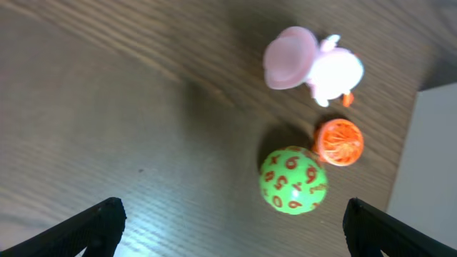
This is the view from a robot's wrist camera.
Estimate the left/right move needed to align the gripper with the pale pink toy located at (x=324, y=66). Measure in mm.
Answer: right by 100 mm
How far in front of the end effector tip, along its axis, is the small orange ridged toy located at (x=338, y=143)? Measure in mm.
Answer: 149 mm
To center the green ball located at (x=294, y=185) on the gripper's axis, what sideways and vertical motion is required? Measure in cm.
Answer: right by 6 cm, down by 6 cm
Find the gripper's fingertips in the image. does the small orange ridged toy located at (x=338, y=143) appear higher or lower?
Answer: higher
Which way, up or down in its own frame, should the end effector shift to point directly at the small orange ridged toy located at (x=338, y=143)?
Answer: down
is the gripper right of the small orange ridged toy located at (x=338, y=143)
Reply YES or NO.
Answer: NO
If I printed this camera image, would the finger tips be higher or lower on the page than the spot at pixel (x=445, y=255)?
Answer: higher
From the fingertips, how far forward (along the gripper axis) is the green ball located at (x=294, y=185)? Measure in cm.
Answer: 9 cm
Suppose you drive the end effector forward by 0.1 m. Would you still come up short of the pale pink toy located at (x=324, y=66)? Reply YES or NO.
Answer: YES
